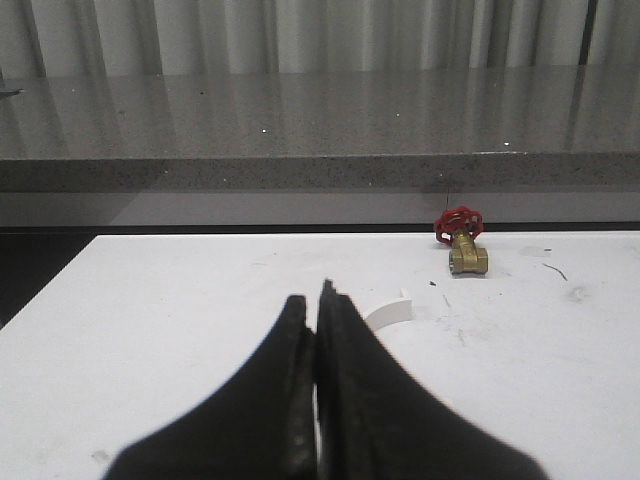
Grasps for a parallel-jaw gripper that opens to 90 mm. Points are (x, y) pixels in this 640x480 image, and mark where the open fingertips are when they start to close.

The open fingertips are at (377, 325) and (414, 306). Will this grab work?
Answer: No

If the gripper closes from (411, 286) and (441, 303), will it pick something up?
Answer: No

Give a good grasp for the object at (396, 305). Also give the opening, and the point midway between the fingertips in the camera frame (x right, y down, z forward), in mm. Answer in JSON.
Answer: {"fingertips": [[366, 302], [431, 327]], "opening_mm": 64, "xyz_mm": [66, 83, 423]}

